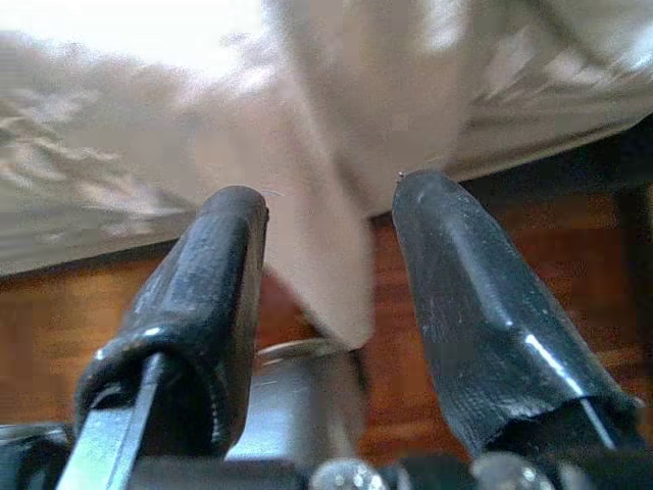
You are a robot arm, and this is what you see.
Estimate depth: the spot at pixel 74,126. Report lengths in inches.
Maybe 7.8 inches.
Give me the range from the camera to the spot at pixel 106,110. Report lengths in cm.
Looks like 16.9 centimetres.
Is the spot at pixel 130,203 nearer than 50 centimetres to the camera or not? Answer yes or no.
Yes.
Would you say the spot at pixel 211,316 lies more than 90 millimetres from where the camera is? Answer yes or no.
No.
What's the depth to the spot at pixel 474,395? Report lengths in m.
The depth is 0.062 metres.
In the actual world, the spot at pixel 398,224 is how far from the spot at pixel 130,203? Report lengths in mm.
252 millimetres
